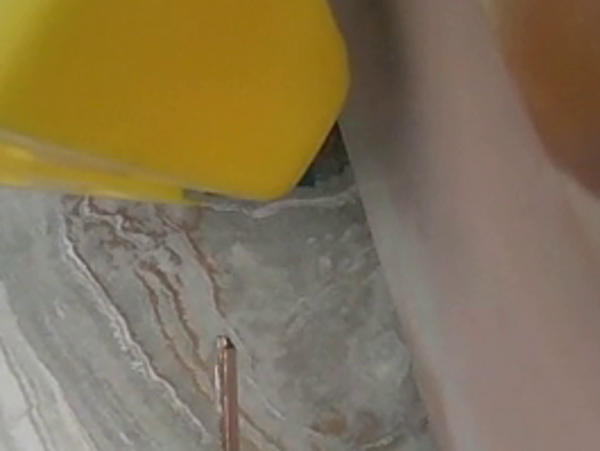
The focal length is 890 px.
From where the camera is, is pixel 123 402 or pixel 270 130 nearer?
pixel 270 130

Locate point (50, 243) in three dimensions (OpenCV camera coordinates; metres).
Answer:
(-0.048, 0.003, 0.166)

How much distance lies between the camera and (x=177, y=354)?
15.4 centimetres

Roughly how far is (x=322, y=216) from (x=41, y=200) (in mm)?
55

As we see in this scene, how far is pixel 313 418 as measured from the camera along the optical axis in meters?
0.147

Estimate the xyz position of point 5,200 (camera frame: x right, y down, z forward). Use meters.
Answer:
(-0.058, -0.005, 0.170)

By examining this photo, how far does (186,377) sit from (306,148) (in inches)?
3.10

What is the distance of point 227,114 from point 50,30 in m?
0.020

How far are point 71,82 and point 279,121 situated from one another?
0.024 metres

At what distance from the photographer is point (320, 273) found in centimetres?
15.7

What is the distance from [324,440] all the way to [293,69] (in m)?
0.083

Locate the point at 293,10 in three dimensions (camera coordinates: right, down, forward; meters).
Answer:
(-0.001, -0.018, 0.075)

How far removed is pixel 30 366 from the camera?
15.6 cm

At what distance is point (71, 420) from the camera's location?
15.1 centimetres

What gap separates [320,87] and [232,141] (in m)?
0.012

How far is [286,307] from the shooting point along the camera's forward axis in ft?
0.509

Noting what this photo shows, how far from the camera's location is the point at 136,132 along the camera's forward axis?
2.57 inches

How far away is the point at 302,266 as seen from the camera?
0.158m

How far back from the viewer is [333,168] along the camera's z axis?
165mm
